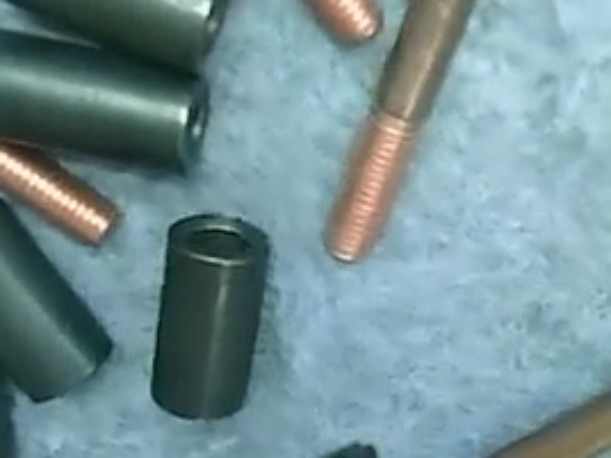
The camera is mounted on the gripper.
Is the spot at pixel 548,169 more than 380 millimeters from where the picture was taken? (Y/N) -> N.
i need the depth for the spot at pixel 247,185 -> 185 millimeters.
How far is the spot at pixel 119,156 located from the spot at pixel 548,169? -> 72 millimeters.
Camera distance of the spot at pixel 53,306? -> 190 millimeters.
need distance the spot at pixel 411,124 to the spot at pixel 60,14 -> 56 millimeters.
